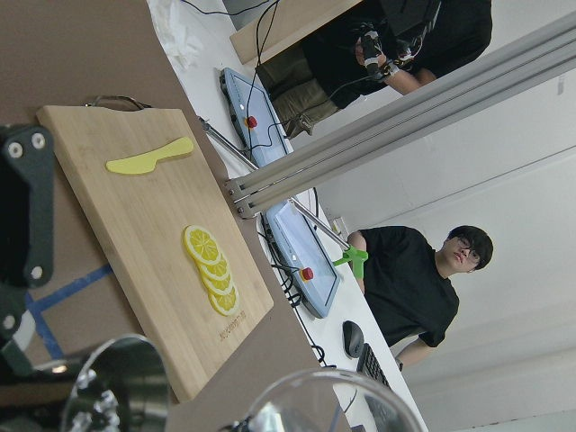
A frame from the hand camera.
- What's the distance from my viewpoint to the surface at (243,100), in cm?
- 107.9 cm.
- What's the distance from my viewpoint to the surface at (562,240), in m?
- Its depth is about 2.332 m.
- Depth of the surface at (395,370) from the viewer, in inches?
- Roughly 55.8 in from the viewpoint.
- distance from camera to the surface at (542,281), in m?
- Roughly 2.423 m from the viewpoint.
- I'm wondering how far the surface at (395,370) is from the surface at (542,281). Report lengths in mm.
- I get 1508 mm.
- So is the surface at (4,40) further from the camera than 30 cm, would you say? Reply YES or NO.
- YES
